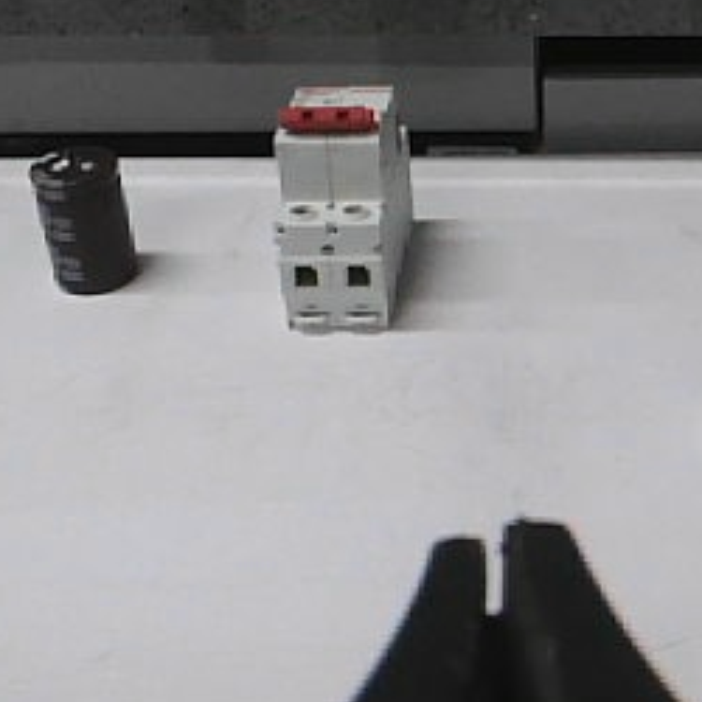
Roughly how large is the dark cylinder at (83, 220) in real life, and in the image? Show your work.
Physical span ≈ 5.2 cm
Opposite edges: (70, 150), (98, 293)
Span in the image = sqrt((98 - 70)^2 + (293 - 150)^2) = 146 px
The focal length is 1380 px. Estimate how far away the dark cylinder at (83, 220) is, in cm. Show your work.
Distance = focal length * physical span / span in the image = 1380 * 5.2 / 146 = 49.2 cm
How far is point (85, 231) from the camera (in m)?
0.485
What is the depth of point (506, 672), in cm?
9.1
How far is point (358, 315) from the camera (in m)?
0.467
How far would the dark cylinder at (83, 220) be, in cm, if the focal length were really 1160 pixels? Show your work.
Distance = focal length * physical span / span in the image = 1160 * 5.2 / 146 = 41.3 cm
